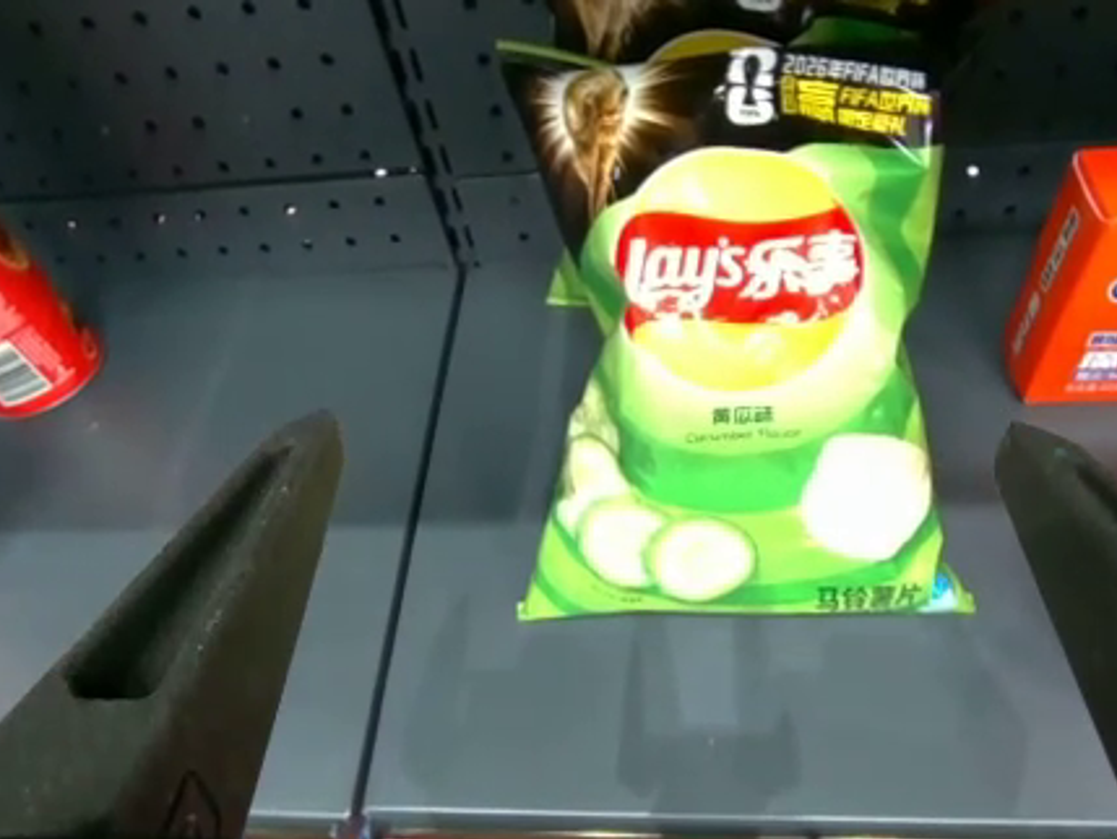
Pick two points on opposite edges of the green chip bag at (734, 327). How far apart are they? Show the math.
Real size ≈ 18.6 cm
Endpoints: (726, 53), (744, 611)
Apparent size = sqrt((744 - 726)^2 + (611 - 53)^2) = 558 px
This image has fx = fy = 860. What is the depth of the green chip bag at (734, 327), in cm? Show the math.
Depth = focal length * real size / apparent size = 860 * 18.6 / 558 = 28.7 cm
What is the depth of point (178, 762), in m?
0.074
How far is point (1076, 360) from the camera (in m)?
0.349
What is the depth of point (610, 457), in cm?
29.4
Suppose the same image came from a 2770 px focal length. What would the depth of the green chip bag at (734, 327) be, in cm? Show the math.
Depth = focal length * real size / apparent size = 2770 * 18.6 / 558 = 92.3 cm
